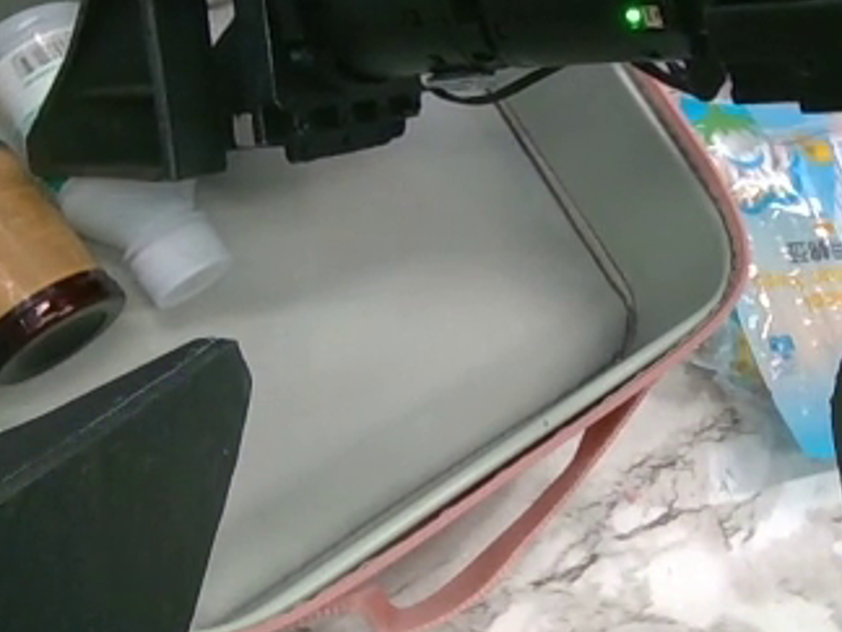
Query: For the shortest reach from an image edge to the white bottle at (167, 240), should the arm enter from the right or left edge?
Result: left
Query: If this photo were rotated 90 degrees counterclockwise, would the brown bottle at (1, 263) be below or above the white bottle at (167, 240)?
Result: below
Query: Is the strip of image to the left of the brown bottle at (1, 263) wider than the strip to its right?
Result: no
